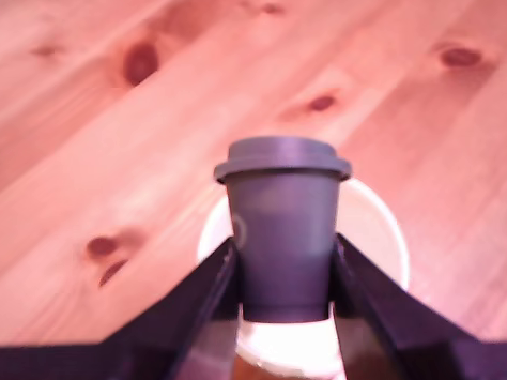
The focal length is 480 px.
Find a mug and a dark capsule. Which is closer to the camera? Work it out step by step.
Mug: at (380, 219), depth ≈ 20.1 cm
Dark capsule: at (281, 227), depth ≈ 11.1 cm
Compare the depths: 11.1 < 20.1
Answer: dark capsule
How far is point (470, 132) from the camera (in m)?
0.315
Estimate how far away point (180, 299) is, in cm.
9.2
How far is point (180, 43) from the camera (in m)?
0.367
